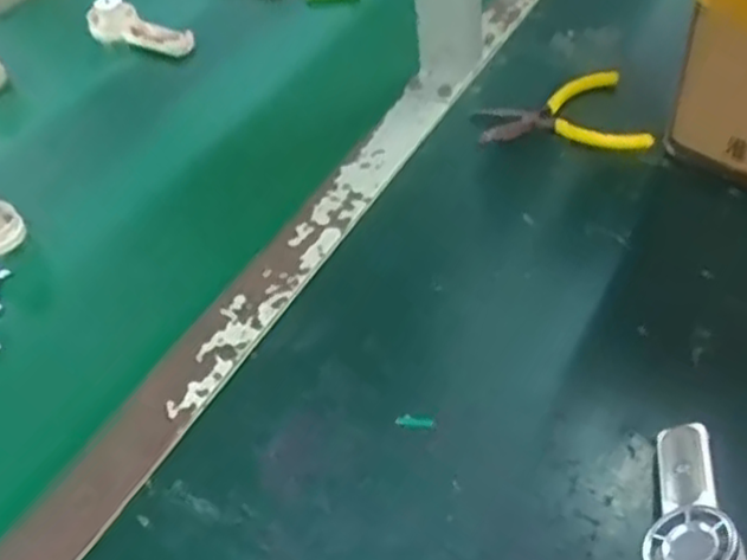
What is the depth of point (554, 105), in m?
0.586
